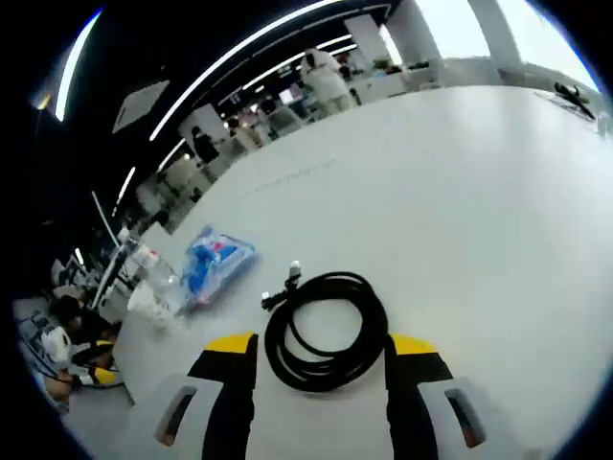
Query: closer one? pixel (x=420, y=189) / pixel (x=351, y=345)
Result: pixel (x=351, y=345)
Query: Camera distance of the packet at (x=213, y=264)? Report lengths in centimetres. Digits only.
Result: 23.1
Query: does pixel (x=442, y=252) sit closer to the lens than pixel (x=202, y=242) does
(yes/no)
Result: Yes.
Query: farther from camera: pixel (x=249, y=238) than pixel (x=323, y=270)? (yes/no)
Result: Yes.
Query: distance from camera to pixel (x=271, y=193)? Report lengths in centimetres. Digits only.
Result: 44.2
